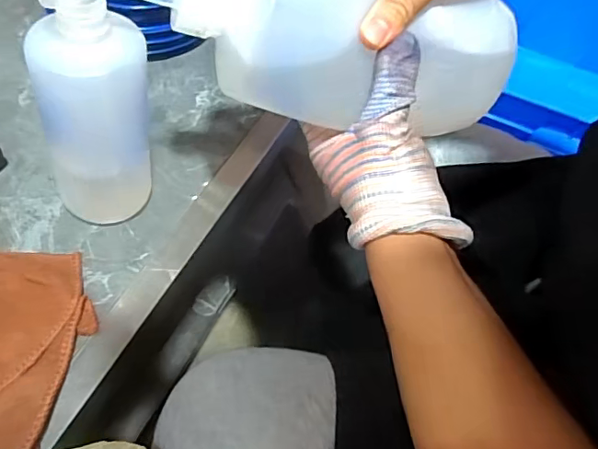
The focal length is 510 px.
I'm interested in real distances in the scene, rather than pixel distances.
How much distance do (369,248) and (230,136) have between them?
0.197 m

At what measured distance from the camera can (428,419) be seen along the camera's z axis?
0.859ft

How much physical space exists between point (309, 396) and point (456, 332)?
0.086m

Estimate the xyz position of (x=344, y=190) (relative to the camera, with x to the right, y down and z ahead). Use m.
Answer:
(0.027, -0.020, 0.340)

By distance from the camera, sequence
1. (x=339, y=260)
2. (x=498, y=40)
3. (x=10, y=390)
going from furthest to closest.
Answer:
(x=339, y=260), (x=498, y=40), (x=10, y=390)

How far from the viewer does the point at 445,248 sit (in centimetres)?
31.3

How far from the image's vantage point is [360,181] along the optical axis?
1.072 ft

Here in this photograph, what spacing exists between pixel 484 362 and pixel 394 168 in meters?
0.118

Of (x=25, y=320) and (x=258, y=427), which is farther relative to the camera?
(x=25, y=320)

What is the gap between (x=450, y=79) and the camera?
34.2 cm

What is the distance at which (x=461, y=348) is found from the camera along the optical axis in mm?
282

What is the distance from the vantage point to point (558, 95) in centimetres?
67.5

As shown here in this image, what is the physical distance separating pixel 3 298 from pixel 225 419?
17.5 cm

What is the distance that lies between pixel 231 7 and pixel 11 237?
0.226 m

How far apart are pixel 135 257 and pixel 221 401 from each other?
0.149 meters

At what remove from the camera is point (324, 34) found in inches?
11.82

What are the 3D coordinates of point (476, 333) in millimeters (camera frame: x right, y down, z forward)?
(91, 58, 287)

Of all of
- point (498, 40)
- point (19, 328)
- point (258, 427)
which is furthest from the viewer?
point (498, 40)

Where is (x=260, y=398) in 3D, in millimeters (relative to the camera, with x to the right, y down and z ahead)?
(-20, 90, 259)

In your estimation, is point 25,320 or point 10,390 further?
point 25,320

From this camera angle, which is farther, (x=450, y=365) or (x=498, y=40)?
(x=498, y=40)

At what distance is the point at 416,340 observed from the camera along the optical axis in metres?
0.287

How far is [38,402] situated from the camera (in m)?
0.270
